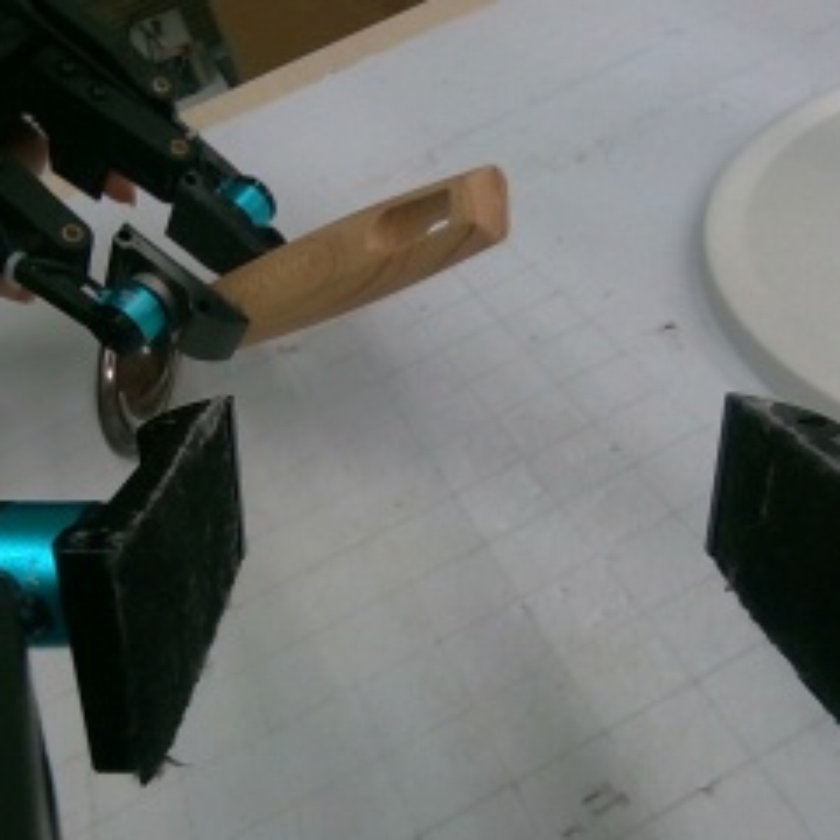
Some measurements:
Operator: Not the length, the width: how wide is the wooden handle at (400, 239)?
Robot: 2.0 cm
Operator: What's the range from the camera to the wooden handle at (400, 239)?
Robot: 17.3 cm
